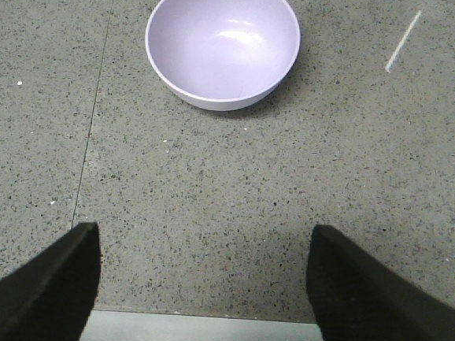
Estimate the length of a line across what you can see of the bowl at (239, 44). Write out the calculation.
Real span ≈ 13.1 cm
Endpoints: (146, 44), (299, 44)
Apparent span = 299 - 146 = 153 px
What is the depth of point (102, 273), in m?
0.325
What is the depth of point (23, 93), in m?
0.393
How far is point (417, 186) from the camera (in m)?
0.343
